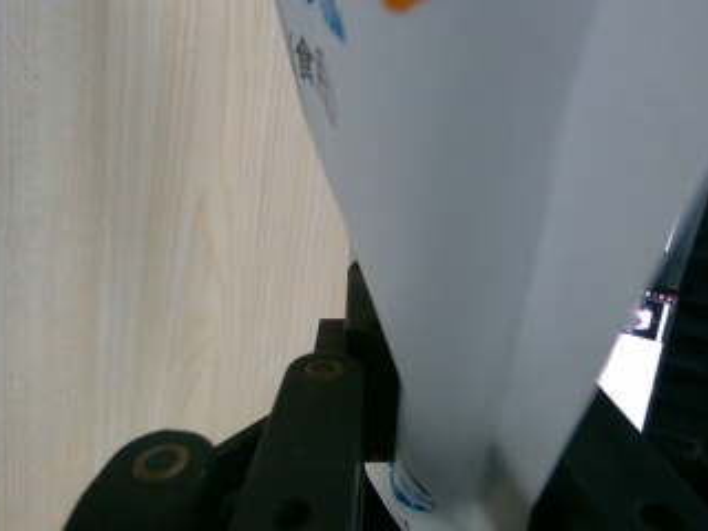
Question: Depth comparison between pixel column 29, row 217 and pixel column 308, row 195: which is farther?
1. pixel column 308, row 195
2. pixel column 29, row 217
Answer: 1

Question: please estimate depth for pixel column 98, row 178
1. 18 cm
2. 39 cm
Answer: 1

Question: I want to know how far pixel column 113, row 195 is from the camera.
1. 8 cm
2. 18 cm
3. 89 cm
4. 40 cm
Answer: 2

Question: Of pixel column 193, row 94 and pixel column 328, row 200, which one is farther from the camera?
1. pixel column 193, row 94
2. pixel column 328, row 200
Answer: 2

